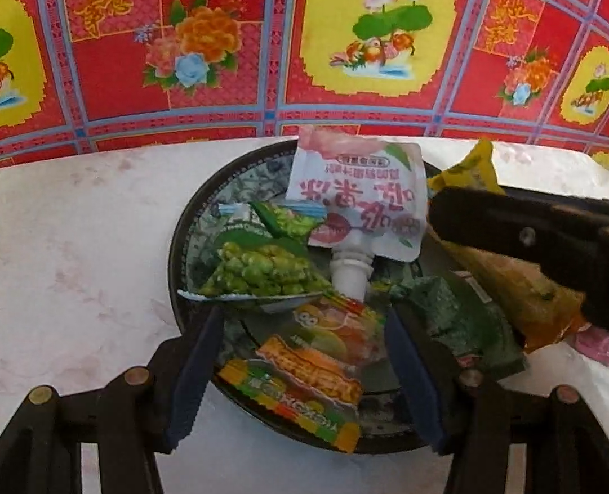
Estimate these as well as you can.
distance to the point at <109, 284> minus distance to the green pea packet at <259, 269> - 1.1 in
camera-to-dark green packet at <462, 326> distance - 4.5 in
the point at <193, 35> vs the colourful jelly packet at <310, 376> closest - the colourful jelly packet at <310, 376>
